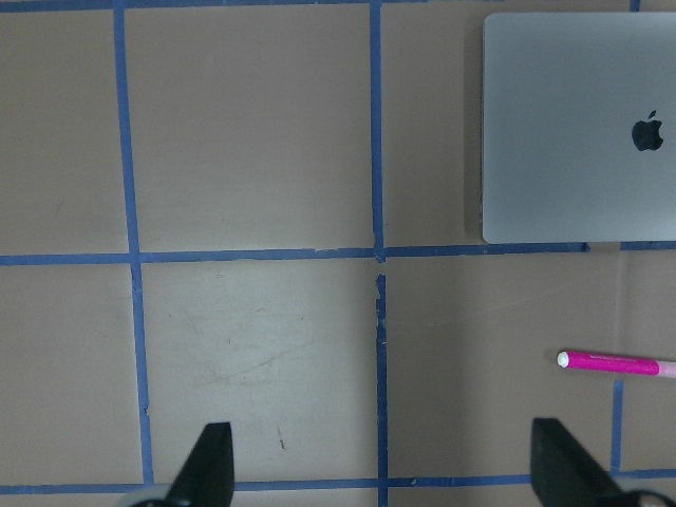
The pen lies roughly 391 mm from the fingertips.
